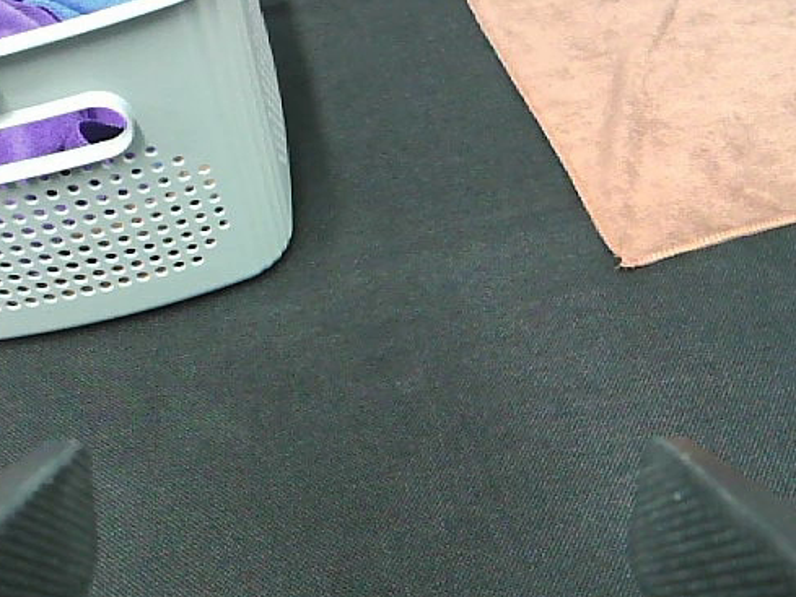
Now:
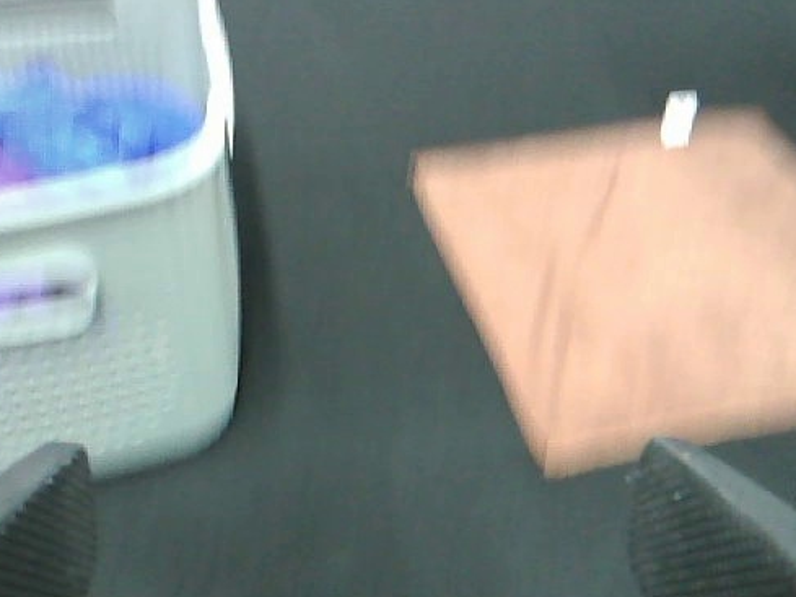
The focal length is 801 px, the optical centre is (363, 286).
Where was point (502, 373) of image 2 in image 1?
[571, 179]
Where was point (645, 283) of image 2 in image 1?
[727, 67]
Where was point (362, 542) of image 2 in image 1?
[434, 358]
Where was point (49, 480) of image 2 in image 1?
on the gripper
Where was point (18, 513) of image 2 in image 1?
on the gripper
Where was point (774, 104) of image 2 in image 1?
out of view
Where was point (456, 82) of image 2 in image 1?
out of view
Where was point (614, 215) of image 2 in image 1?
out of view
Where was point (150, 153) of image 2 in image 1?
out of view
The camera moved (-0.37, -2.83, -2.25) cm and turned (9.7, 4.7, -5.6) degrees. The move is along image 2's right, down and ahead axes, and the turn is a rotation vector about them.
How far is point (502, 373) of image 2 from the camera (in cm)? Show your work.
In image 1: (571, 179)
Lens distortion: small
With the camera's turn undone = (571, 179) rotated by (-9.7, -4.7, 5.6) degrees = (504, 333)
Disparity in y = 333 − 373 = -40 px
Pixels from centre = 333 − 286 = 47 px
Depth = (focal length × move down − pixels from centre × move ahead) / disparity = (801 × (-2.83) − 47 × (-2.25)) / (-40) = (-2266.83 − (-105.75)) / (-40) = -2161.08 / (-40) = 54.0 cm
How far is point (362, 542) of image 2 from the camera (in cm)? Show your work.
In image 1: (434, 358)
Lens distortion: small
With the camera's turn undone = (434, 358) rotated by (-9.7, -4.7, 5.6) degrees = (355, 501)
Disparity in y = 501 − 542 = -41 px
Pixels from centre = 501 − 286 = 215 px
Depth = (focal length × move down − pixels from centre × move ahead) / disparity = (801 × (-2.83) − 215 × (-2.25)) / (-41) = (-2266.83 − (-483.75)) / (-41) = -1783.08 / (-41) = 43.5 cm
